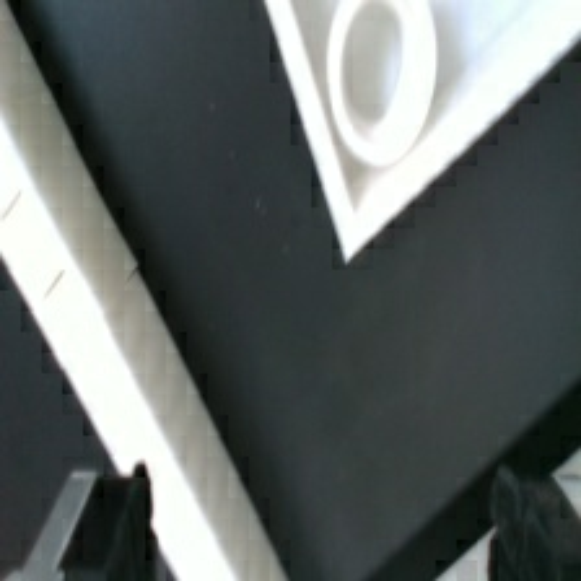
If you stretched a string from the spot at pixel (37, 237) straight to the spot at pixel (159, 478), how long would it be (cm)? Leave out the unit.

6.4

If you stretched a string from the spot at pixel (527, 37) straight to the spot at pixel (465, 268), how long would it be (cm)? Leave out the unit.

5.7

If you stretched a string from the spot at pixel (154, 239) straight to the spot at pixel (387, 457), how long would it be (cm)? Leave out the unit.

11.5

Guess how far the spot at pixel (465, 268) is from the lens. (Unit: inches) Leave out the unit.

6.6

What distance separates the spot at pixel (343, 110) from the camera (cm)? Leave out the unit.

12.7

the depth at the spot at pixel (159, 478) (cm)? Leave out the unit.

15.6

